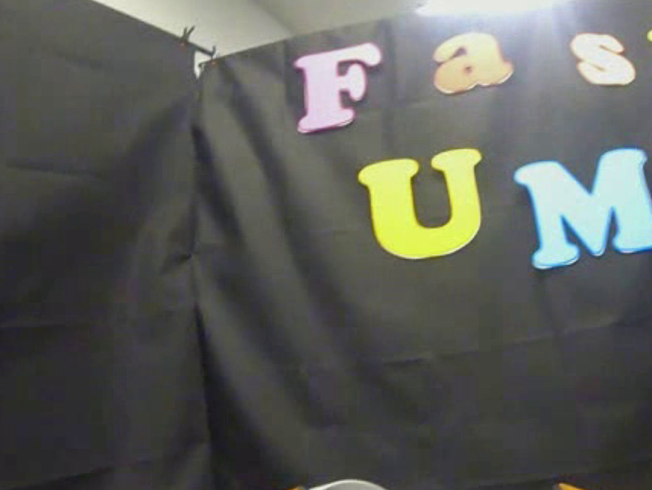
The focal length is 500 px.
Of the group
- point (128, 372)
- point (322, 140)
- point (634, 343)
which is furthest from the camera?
point (322, 140)

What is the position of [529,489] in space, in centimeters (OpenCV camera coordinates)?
(45.9, 67.1, 98.2)

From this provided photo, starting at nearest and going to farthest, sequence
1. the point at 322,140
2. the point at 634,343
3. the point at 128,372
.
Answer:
the point at 634,343 < the point at 128,372 < the point at 322,140

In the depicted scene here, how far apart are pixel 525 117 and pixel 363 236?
602 millimetres

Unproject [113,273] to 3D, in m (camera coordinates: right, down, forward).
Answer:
(-0.578, 0.072, 1.258)

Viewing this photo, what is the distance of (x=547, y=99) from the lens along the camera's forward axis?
1298 mm

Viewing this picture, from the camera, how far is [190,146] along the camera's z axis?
5.439ft

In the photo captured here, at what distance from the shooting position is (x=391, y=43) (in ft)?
5.059

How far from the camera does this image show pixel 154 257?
138.6cm

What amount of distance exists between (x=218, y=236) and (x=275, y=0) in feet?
8.155

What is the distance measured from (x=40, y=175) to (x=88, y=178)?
0.160m

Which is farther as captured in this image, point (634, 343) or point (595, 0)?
point (595, 0)

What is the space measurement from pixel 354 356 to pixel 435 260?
34.8cm

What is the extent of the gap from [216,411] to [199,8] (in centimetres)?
244.0

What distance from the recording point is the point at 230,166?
1.518m

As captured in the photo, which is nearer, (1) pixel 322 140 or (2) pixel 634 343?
(2) pixel 634 343

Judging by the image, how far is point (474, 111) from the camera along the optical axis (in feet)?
4.460

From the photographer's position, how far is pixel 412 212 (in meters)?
1.312

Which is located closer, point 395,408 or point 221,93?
point 395,408

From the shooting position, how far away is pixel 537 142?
49.82 inches

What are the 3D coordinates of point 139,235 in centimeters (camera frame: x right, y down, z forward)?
(-54.0, -4.1, 136.6)

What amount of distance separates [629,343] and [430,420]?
53.8 cm

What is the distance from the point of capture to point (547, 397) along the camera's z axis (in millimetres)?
1037
